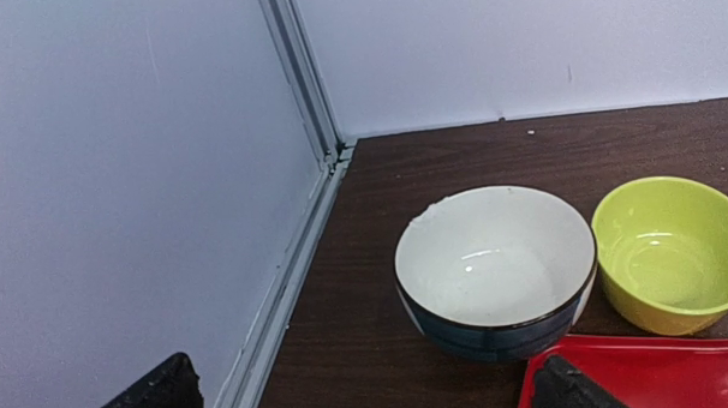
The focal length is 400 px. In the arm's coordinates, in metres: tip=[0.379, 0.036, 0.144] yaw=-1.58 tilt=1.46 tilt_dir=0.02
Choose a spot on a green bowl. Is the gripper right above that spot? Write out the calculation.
Green bowl: at (666, 231)
Spot straight below the gripper: below the picture
Offset right in the picture ≈ 0.194 m
Offset up in the picture ≈ 0.127 m
Picture right, in the arm's axes = (cos(yaw), sin(yaw)) = (cos(-1.58), sin(-1.58)) = (-0.009, -1.000)
Picture up, in the arm's axes = (-sin(yaw), cos(yaw)) = (1.000, -0.009)
Move = offset right · picture right + offset up · picture up = 0.194 · (-0.009, -1.000) + 0.127 · (1.000, -0.009) = (0.125, -0.195) m
Goal = tip + move = (0.379, 0.036) + (0.125, -0.195) = (0.504, -0.159) m
Length of the move = √(0.125² + (-0.195)²) = 0.232 m
Lined up (within 0.02 m)? 0.232 ≥ 0.02, so no
